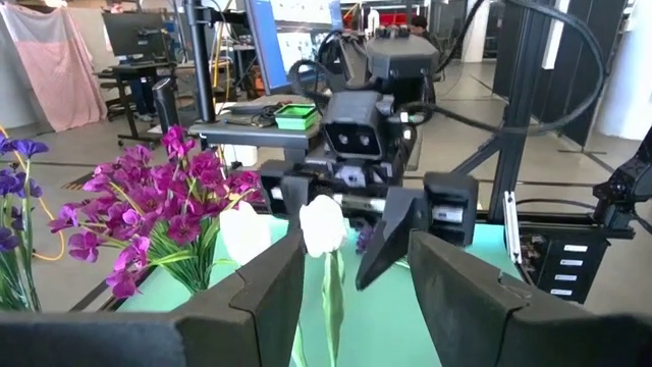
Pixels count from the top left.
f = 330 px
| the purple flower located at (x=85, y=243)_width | 26 millimetres |
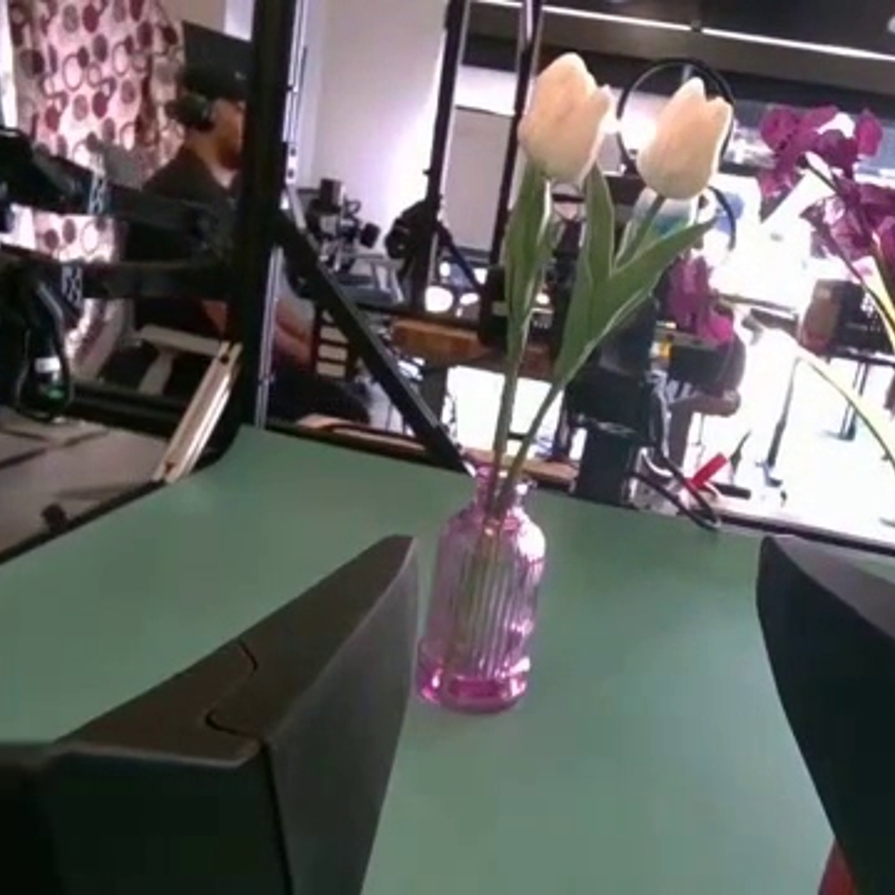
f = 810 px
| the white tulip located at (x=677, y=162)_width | 30 millimetres |
